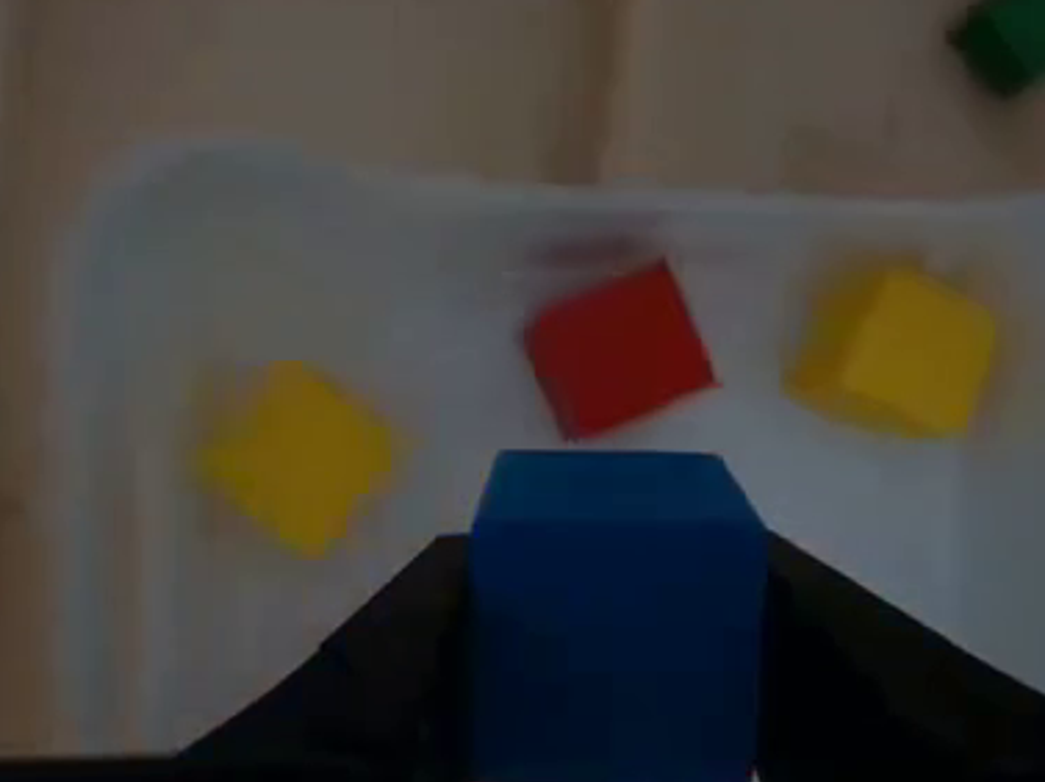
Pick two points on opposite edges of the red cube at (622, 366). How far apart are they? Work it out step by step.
True span ≈ 3.0 cm
Edge pixels: (588, 286), (645, 418)
Span in pixels = sqrt((645 - 588)^2 + (418 - 286)^2) = 144 px
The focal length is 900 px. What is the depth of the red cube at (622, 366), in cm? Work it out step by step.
Distance = focal length * true span / span in pixels = 900 * 3.0 / 144 = 18.8 cm
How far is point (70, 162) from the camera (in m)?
0.204
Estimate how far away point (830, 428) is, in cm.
22.6
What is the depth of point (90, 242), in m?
0.205
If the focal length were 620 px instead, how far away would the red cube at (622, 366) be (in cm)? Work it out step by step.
Distance = focal length * true span / span in pixels = 620 * 3.0 / 144 = 12.9 cm
